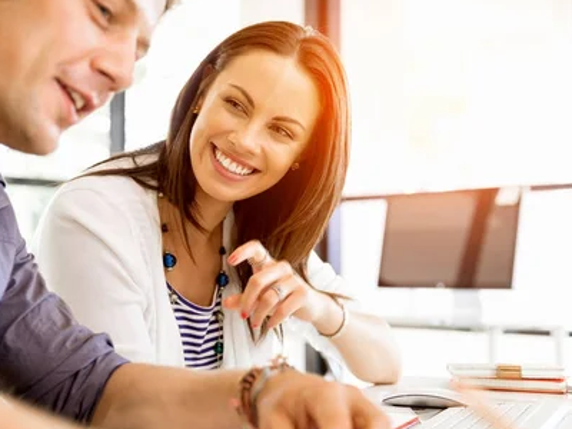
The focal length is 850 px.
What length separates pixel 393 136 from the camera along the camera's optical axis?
402 cm

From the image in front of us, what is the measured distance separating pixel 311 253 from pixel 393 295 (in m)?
1.89

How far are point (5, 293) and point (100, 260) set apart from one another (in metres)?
0.36

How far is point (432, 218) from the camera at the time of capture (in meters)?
3.44

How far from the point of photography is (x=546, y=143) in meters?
3.54

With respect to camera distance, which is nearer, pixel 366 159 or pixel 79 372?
pixel 79 372

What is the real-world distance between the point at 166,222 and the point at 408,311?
2141 millimetres

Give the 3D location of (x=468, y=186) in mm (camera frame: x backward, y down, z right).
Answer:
(-3682, -121, 787)

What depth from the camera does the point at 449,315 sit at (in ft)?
11.3

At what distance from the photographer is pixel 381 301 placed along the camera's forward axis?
3.65 metres

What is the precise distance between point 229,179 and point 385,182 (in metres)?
2.50

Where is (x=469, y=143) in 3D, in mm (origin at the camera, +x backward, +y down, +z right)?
(-3753, -312, 809)

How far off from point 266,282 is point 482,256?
2.17m

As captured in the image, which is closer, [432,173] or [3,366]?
[3,366]

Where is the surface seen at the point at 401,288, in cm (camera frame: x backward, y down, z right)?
(-347, 30, 47)

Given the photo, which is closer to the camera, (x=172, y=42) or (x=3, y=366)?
(x=3, y=366)

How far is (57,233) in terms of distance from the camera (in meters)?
1.42

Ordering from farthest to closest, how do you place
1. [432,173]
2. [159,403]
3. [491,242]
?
[432,173], [491,242], [159,403]

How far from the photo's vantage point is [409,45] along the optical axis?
3.98 metres

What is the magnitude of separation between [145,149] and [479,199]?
1.96 m

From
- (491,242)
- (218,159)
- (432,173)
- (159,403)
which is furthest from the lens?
(432,173)

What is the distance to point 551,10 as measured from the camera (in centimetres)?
362

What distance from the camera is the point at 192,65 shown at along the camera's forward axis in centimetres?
401
